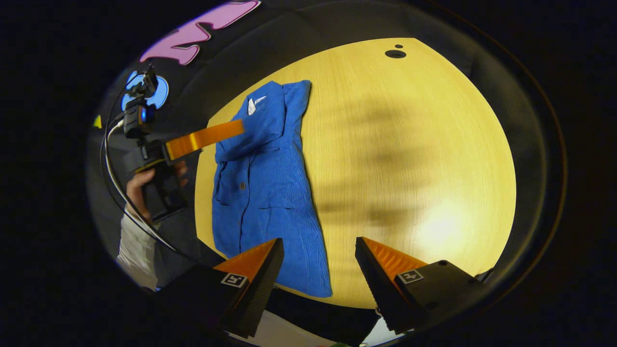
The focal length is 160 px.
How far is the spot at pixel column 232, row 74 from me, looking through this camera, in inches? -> 16.1 in, roughly.
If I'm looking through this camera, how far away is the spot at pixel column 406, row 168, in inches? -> Approximately 7.8 in.
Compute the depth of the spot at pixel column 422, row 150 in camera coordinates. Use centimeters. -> Roughly 18.6 cm from the viewpoint.
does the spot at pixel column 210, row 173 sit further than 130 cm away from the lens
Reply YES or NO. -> NO
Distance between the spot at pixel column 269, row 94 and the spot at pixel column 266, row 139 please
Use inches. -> My estimate is 7.7 in.
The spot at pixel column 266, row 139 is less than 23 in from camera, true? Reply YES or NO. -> YES
